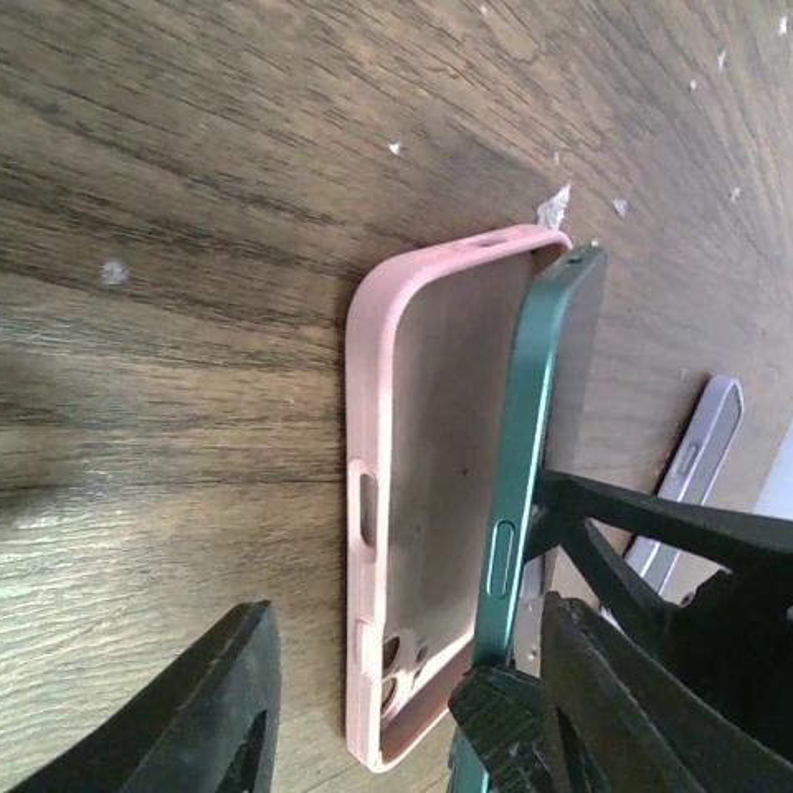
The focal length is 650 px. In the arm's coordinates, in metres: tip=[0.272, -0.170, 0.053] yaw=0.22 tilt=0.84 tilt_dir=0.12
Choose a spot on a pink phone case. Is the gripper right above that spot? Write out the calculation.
Pink phone case: pixel (435, 313)
Where the gripper would land: (222, 505)
Offset right in the image ≈ 0.053 m
Offset up in the image ≈ 0.024 m
Image right, in the arm's axes = (cos(yaw), sin(yaw)) = (cos(0.22), sin(0.22)) = (0.976, 0.218)
Image up, in the arm's axes = (-sin(yaw), cos(yaw)) = (-0.218, 0.976)
Move = offset right × image right + offset up × image up = 0.053 × (0.976, 0.218) + 0.024 × (-0.218, 0.976) = (0.046, 0.035) m
Target = tip + move = (0.272, -0.170) + (0.046, 0.035) = (0.318, -0.135) m
Distance to move = √(0.046² + 0.035²) = 0.058 m
Lined up (within 0.02 m)? 0.058 ≥ 0.02, so no
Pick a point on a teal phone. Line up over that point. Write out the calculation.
Teal phone: pixel (501, 579)
Where the gripper would land: (222, 505)
Offset right in the image ≈ 0.031 m
Offset up in the image ≈ -0.014 m
Image right, in the arm's axes = (cos(yaw), sin(yaw)) = (cos(0.22), sin(0.22)) = (0.976, 0.218)
Image up, in the arm's axes = (-sin(yaw), cos(yaw)) = (-0.218, 0.976)
Move = offset right × image right + offset up × image up = 0.031 × (0.976, 0.218) + (-0.014) × (-0.218, 0.976) = (0.033, -0.007) m
Target = tip + move = (0.272, -0.170) + (0.033, -0.007) = (0.305, -0.177) m
Distance to move = √(0.033² + (-0.007)²) = 0.034 m
Lined up to begin with (within 0.02 m)? 0.034 ≥ 0.02, so no
